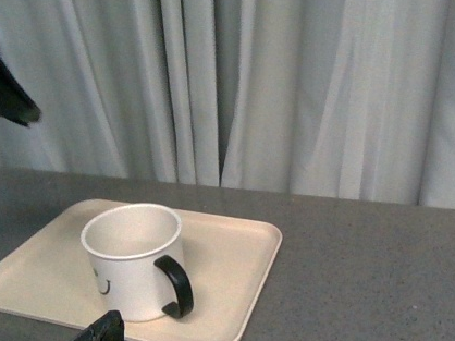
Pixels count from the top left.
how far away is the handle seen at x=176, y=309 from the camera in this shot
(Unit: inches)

That's 17.0 inches.

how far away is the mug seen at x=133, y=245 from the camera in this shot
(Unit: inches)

That's 19.1 inches.

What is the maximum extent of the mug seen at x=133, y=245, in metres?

Best guess, 0.125 metres.

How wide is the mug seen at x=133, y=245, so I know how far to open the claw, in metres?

Somewhere near 0.086 metres.

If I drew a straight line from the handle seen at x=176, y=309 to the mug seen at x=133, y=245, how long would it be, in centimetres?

Just about 10.2 centimetres.

